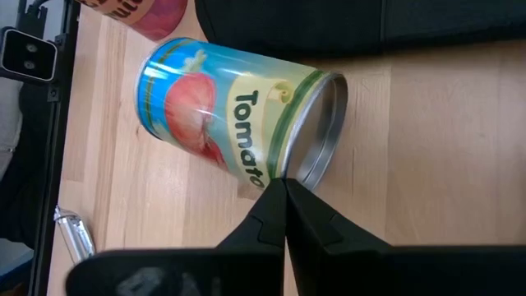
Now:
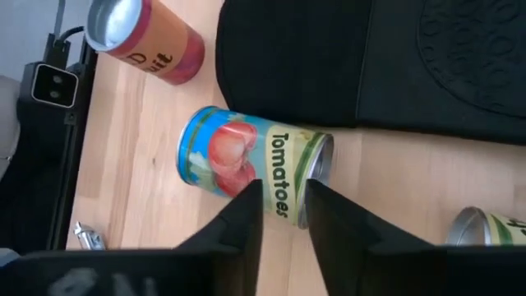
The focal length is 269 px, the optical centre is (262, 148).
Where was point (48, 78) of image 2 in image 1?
[21, 46]
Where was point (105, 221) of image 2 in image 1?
[90, 206]
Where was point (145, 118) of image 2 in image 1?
[127, 84]
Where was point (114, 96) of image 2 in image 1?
[95, 64]
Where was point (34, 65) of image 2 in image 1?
[3, 31]
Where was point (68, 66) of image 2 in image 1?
[48, 36]
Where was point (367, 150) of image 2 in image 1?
[399, 87]
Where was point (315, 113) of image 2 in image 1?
[323, 39]
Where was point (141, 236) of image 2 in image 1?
[127, 220]
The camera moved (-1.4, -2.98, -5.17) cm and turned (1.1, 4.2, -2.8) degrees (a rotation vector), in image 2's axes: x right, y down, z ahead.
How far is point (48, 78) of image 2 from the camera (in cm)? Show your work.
Match in image 1: (21, 46)
Lens distortion: small
Corrected for the turn = (21, 46) rotated by (-1.1, -4.2, 2.8) degrees = (-9, 32)
Disparity in x = -9 - 48 = -57 px
Pixels from centre = -9 - 262 = -271 px
Depth = (focal length * move right - pixels from centre * move ahead) / disparity = (269 * (-1.4) - (-271) * (-5.17)) / (-57) = (-376.6 - 1401.07) / (-57) = -1777.67 / (-57) = 31.2 cm
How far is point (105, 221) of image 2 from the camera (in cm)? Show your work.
Match in image 1: (90, 206)
Lens distortion: small
Corrected for the turn = (90, 206) rotated by (-1.1, -4.2, 2.8) degrees = (57, 205)
Disparity in x = 57 - 105 = -48 px
Pixels from centre = 57 - 262 = -205 px
Depth = (focal length * move right - pixels from centre * move ahead) / disparity = (269 * (-1.4) - (-205) * (-5.17)) / (-48) = (-376.6 - 1059.85) / (-48) = -1436.45 / (-48) = 29.9 cm
